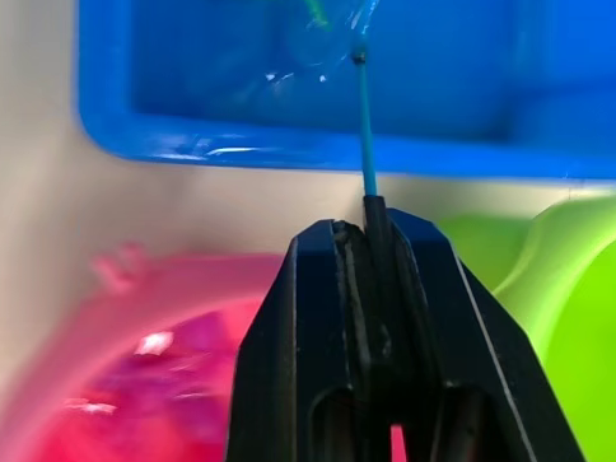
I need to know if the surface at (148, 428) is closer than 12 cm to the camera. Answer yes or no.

no

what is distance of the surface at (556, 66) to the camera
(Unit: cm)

Its depth is about 20.8 cm.

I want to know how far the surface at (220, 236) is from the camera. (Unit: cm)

The surface at (220, 236) sits about 19.4 cm away.

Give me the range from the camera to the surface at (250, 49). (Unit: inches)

7.2 in from the camera.

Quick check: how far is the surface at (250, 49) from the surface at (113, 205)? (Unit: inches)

Straight line: 3.0 in.

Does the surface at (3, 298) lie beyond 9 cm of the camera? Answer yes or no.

yes

